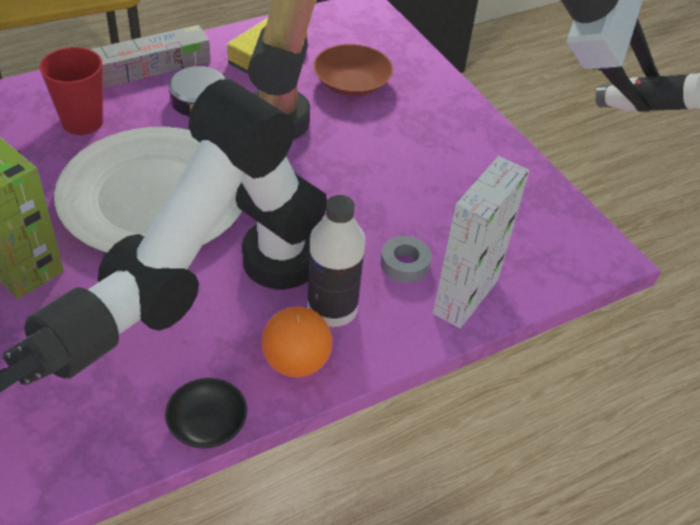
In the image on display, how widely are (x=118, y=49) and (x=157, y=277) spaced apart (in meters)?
0.552

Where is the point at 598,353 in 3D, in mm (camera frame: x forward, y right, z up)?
(2204, 614, -226)

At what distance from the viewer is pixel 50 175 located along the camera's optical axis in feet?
3.849

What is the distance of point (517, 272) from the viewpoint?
1.108 metres

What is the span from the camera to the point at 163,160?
47.31 inches

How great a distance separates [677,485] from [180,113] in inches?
54.60

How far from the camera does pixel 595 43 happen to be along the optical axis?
3.342ft

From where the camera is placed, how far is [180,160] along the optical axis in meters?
1.202

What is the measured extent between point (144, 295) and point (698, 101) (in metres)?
0.713

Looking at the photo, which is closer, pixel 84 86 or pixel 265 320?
pixel 265 320

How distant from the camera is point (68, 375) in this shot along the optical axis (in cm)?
84.2

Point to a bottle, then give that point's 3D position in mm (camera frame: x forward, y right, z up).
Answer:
[660, 92], at (1128, 391, 214)

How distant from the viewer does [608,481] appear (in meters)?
1.963

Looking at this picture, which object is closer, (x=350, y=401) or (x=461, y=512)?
(x=350, y=401)

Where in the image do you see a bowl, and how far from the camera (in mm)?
[205, 413], 936 mm

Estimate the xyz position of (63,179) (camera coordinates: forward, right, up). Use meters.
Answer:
(1.145, -0.371, 0.108)

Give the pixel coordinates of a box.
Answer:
(3, 211)

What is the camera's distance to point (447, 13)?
108.04 inches

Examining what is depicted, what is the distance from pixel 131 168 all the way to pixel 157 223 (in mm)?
320

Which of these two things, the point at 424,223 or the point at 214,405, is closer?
the point at 214,405
